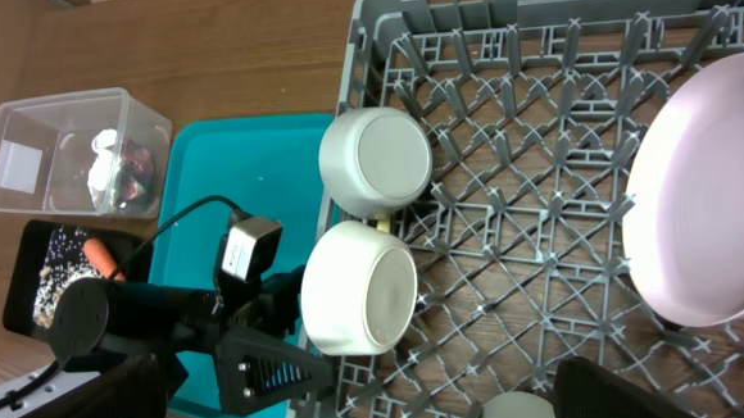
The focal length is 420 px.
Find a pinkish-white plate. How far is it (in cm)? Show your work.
Location: (698, 222)
Endpoints: (698, 72), (698, 326)
Apparent size = 326 − 72 = 254 px
Actual size ≈ 18.4 cm
Depth = focal length × actual size ÷ apparent size = 420 × 18.4 ÷ 254 = 30.4 cm
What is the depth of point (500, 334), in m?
0.419
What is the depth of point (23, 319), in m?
0.707
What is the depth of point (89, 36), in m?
0.807
